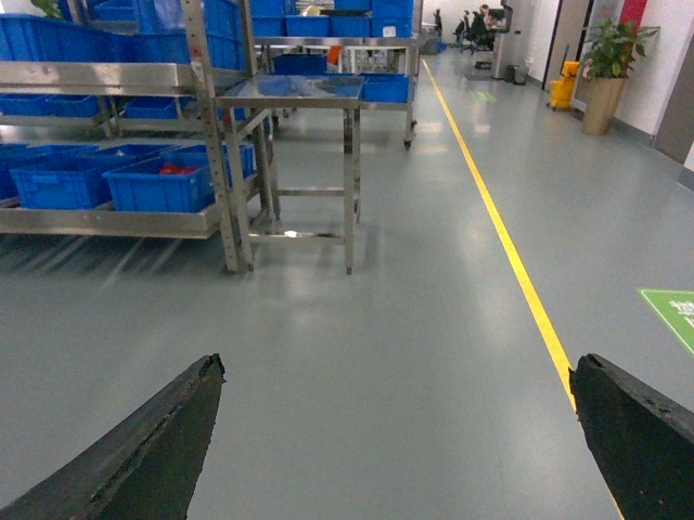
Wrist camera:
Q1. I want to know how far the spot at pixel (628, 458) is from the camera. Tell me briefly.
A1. 81 mm, roughly.

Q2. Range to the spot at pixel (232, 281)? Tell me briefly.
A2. Looks like 1995 mm.

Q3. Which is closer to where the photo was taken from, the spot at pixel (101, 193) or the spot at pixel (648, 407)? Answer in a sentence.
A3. That's the spot at pixel (648, 407).

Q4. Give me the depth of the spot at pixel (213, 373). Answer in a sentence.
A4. The camera is 93 mm from the spot at pixel (213, 373).

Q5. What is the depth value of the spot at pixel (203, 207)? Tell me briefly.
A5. Maybe 1868 mm.

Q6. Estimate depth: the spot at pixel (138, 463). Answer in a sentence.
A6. That's 66 mm.

